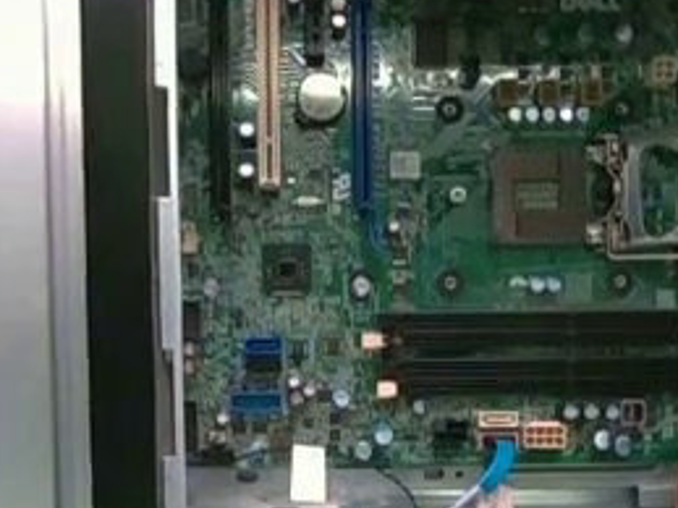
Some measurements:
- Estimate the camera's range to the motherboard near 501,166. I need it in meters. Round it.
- Somewhere near 0.46 meters.
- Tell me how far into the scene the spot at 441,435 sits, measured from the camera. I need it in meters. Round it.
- 0.44 meters from the camera.
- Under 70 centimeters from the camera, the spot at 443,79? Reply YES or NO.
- YES
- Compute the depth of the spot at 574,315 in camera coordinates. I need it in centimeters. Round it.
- It's 45 centimeters away.
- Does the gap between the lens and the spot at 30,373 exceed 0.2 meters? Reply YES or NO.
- YES
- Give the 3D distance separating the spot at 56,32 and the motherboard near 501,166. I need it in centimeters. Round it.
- ~21 centimeters
